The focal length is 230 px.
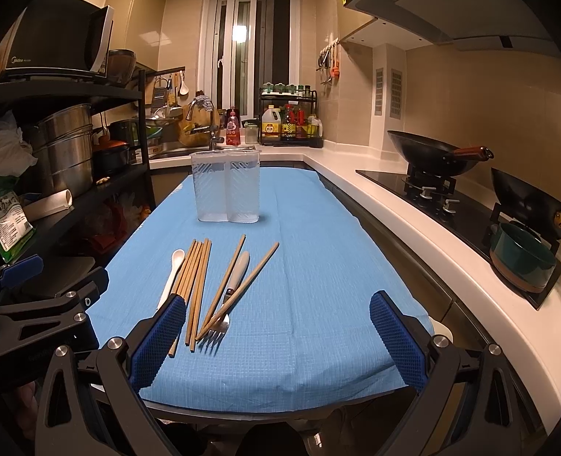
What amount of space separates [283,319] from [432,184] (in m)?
0.65

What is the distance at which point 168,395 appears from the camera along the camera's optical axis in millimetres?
156

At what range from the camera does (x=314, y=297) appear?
0.29 meters

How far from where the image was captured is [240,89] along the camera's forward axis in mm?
1472

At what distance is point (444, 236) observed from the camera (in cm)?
33.7

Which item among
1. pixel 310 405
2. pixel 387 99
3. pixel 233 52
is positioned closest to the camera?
pixel 310 405

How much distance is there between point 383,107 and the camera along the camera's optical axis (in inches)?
40.44

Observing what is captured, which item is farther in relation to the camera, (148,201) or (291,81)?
(291,81)

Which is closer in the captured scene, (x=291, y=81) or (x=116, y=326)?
(x=116, y=326)

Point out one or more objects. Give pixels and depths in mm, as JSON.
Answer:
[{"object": "stove", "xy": [417, 184], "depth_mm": 626}, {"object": "bottle rack", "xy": [288, 119], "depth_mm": 1395}, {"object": "wok", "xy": [429, 157], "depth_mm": 523}, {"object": "sink tap", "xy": [212, 128], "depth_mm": 1353}]

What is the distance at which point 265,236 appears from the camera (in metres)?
0.44

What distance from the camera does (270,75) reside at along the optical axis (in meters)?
1.44

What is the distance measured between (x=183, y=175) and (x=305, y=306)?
1012 mm

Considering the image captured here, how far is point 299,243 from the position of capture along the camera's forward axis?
41.7 cm

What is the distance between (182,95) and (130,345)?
5.680 ft

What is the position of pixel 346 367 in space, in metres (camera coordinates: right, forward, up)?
(0.070, 0.195, -0.145)

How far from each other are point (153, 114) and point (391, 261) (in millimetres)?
1652

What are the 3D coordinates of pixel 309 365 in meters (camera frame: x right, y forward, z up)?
(0.030, 0.198, -0.140)
